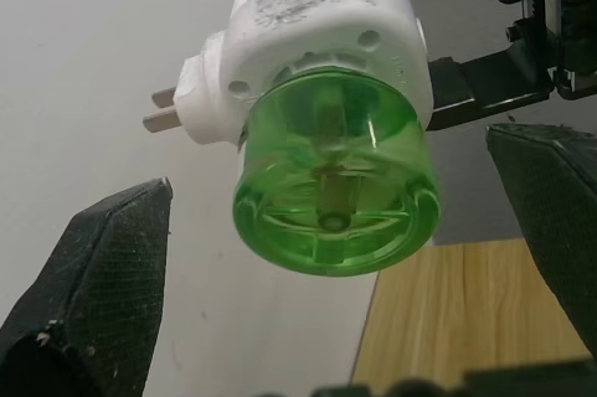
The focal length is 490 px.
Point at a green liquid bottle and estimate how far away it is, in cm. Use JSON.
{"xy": [338, 196], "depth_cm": 10.2}
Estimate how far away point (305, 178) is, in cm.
9.9
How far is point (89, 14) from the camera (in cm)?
31.4
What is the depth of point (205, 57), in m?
0.125
